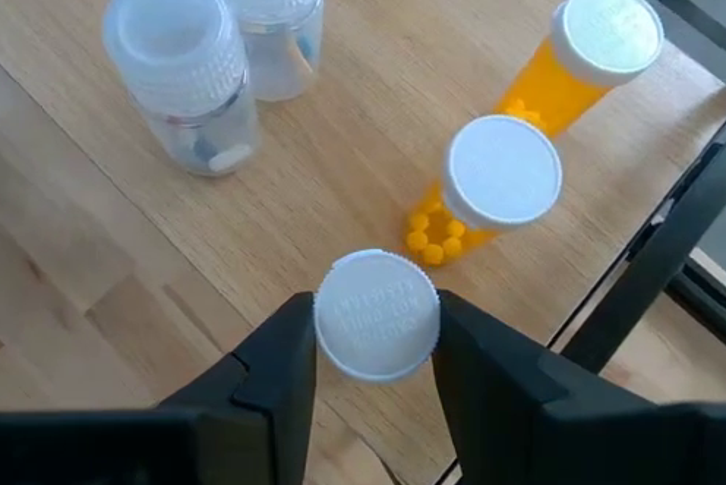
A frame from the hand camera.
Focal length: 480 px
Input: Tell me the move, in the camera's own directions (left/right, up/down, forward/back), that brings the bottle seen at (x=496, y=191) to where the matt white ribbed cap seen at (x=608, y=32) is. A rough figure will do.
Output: 3 centimetres right / 4 centimetres up / 1 centimetre forward
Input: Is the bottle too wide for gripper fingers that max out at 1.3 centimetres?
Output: yes
